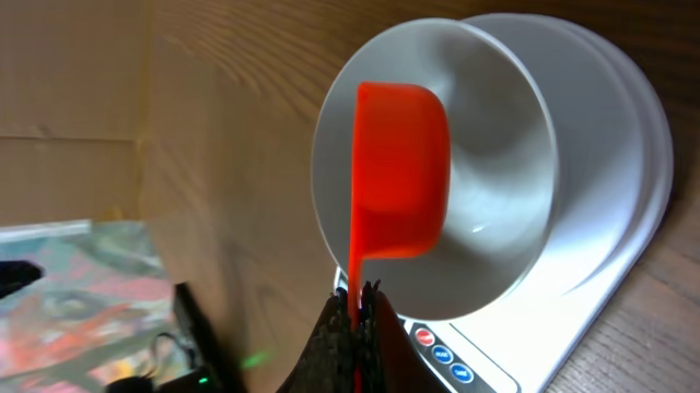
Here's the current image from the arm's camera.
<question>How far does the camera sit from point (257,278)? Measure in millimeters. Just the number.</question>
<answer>427</answer>
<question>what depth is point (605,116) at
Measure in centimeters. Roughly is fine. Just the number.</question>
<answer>13</answer>
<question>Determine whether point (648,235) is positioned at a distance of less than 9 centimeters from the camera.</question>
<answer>No</answer>
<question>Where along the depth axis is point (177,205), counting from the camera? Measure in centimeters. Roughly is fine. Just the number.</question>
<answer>64</answer>
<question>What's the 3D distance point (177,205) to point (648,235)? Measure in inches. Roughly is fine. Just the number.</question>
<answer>26</answer>
